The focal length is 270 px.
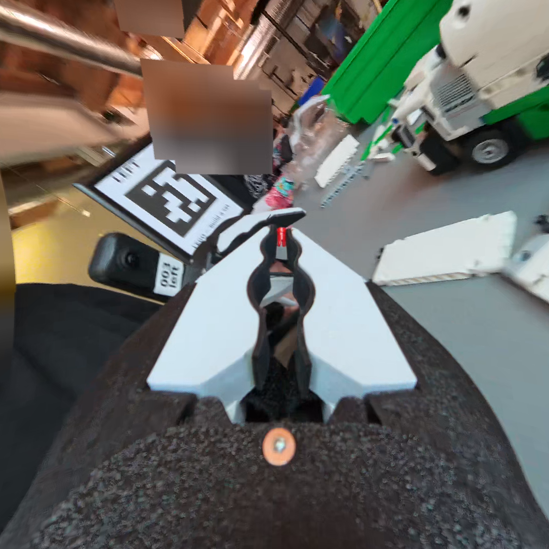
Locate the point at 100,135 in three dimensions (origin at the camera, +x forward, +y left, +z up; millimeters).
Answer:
(3369, 2155, 1748)

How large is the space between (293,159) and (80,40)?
3.027 metres

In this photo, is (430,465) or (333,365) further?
(333,365)

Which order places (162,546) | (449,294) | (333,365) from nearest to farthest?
(162,546) < (333,365) < (449,294)

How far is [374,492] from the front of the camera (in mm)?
46

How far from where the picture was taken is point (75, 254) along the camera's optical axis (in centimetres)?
331.8

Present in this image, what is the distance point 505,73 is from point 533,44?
0.015 metres

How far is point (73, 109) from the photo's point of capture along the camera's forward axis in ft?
10.966

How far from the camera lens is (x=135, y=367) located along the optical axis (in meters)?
0.070

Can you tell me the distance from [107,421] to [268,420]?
0.414ft

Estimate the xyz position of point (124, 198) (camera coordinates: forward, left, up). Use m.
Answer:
(0.577, 0.315, 0.164)

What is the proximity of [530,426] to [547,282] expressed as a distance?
57 mm

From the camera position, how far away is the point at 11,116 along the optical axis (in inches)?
101.02

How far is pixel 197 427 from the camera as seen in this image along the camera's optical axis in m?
0.055

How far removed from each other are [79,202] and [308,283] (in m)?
4.475

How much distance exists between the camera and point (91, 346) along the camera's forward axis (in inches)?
12.98

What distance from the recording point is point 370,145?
422mm

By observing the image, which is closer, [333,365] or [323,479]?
[323,479]

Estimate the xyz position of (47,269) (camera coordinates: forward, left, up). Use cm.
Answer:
(309.4, 248.2, 7.3)

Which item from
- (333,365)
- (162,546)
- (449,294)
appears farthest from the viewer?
(449,294)

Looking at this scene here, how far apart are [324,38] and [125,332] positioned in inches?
59.34

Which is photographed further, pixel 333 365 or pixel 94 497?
pixel 333 365

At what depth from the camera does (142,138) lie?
2.079 ft
